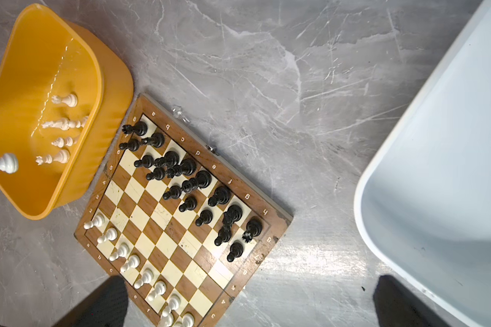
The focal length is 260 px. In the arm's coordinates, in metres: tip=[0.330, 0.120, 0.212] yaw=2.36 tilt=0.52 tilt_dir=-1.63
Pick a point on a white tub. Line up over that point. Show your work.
White tub: pixel (490, 193)
Going straight down, the gripper lands at: (310, 176)
Error right in the picture: about 0.156 m
Error up in the picture: about -0.003 m
Picture right, in the arm's axes = (cos(yaw), sin(yaw)) = (cos(2.36), sin(2.36)) = (-0.710, 0.704)
Picture up, in the arm's axes = (-sin(yaw), cos(yaw)) = (-0.704, -0.710)
Move = error right * picture right + error up * picture up = 0.156 * (-0.710, 0.704) + (-0.003) * (-0.704, -0.710) = (-0.109, 0.112) m
Target = tip + move = (0.330, 0.120) + (-0.109, 0.112) = (0.221, 0.232) m
Length of the move = sqrt((-0.109)^2 + 0.112^2) = 0.156 m
Lined up already (within 0.02 m)? 0.156 >= 0.02, so no
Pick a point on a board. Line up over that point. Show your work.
Board: pixel (175, 248)
Going straight down, the gripper lands at: (310, 176)
Error right in the picture: about -0.166 m
Error up in the picture: about -0.097 m
Picture right, in the arm's axes = (cos(yaw), sin(yaw)) = (cos(2.36), sin(2.36)) = (-0.710, 0.704)
Picture up, in the arm's axes = (-sin(yaw), cos(yaw)) = (-0.704, -0.710)
Move = error right * picture right + error up * picture up = -0.166 * (-0.710, 0.704) + (-0.097) * (-0.704, -0.710) = (0.186, -0.048) m
Target = tip + move = (0.330, 0.120) + (0.186, -0.048) = (0.516, 0.072) m
Length of the move = sqrt(0.186^2 + (-0.048)^2) = 0.192 m
Lined up already (within 0.02 m)? 0.192 >= 0.02, so no
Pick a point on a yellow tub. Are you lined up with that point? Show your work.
Yellow tub: pixel (56, 60)
Going straight down, the gripper lands at: (310, 176)
Error right in the picture: about -0.367 m
Error up in the picture: about 0.140 m
Picture right, in the arm's axes = (cos(yaw), sin(yaw)) = (cos(2.36), sin(2.36)) = (-0.710, 0.704)
Picture up, in the arm's axes = (-sin(yaw), cos(yaw)) = (-0.704, -0.710)
Move = error right * picture right + error up * picture up = -0.367 * (-0.710, 0.704) + 0.140 * (-0.704, -0.710) = (0.162, -0.358) m
Target = tip + move = (0.330, 0.120) + (0.162, -0.358) = (0.492, -0.238) m
Length of the move = sqrt(0.162^2 + (-0.358)^2) = 0.393 m
Lined up (within 0.02 m)? 0.393 >= 0.02, so no
